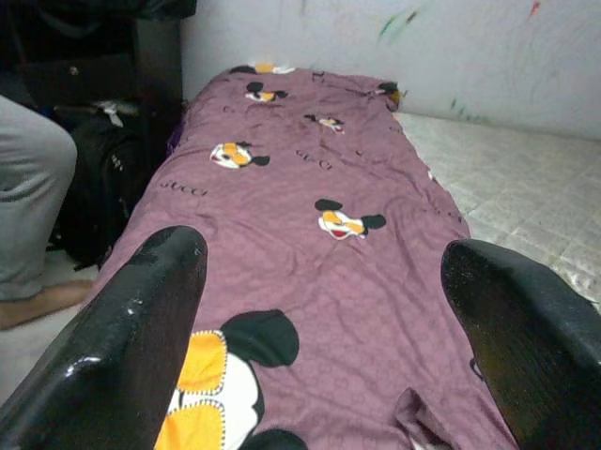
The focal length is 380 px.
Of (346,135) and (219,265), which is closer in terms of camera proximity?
(219,265)

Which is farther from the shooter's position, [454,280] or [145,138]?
[145,138]

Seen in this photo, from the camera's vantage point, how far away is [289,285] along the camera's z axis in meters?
0.565

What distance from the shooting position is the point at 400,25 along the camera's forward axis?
1251 mm

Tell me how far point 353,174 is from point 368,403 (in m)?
0.548

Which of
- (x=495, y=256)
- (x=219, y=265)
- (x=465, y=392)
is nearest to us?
(x=495, y=256)

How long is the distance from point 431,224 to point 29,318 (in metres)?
0.929

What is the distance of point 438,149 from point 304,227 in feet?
2.102

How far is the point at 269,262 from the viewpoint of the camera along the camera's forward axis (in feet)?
1.983

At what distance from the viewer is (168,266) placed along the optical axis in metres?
0.077

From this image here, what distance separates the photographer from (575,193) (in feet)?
3.376

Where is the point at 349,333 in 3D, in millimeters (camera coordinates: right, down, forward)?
(62, 145, 504)

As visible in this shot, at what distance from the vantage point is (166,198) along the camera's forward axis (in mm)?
720

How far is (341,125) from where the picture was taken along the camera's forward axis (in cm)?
109.9

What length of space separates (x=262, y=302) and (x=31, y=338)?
2.287ft

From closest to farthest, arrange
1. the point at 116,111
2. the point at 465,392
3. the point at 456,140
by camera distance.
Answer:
1. the point at 465,392
2. the point at 116,111
3. the point at 456,140

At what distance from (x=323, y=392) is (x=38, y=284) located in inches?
30.43

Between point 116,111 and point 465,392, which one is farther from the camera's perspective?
point 116,111

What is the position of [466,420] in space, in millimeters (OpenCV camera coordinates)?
(154, 186, 359)

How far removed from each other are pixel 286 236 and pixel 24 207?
1.771 ft

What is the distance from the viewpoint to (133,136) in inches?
41.83

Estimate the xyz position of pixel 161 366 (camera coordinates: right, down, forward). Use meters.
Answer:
(-0.027, 0.027, 0.073)

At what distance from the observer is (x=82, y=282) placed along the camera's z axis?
1.009 m
